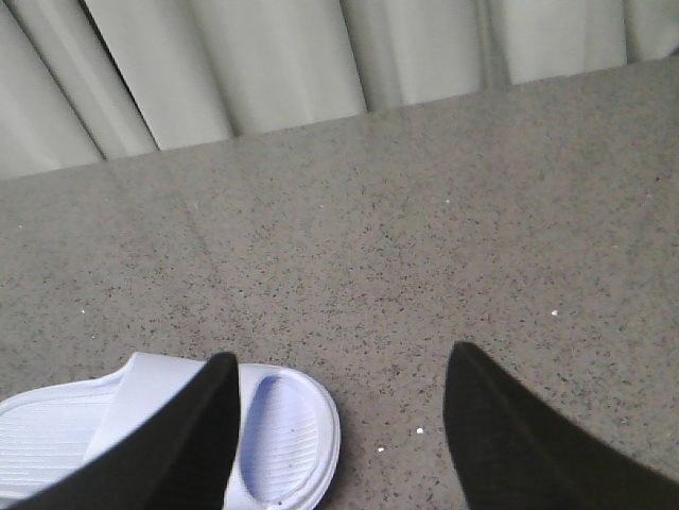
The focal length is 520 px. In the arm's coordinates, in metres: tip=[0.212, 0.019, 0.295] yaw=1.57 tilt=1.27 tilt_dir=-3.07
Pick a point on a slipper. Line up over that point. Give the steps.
Slipper: at (59, 427)
Where the gripper would land: below the picture
Offset right in the picture ≈ -0.219 m
Offset up in the picture ≈ 0.118 m
Picture right, in the arm's axes = (cos(yaw), sin(yaw)) = (cos(1.57), sin(1.57)) = (0.001, 1.000)
Picture up, in the arm's axes = (-sin(yaw), cos(yaw)) = (-1.000, 0.001)
Move = offset right · picture right + offset up · picture up = -0.219 · (0.001, 1.000) + 0.118 · (-1.000, 0.001) = (-0.118, -0.219) m
Target = tip + move = (0.212, 0.019) + (-0.118, -0.219) = (0.094, -0.200) m
Distance to move = √((-0.118)² + (-0.219)²) = 0.249 m
Lined up already (within 0.02 m)? 0.249 ≥ 0.02, so no
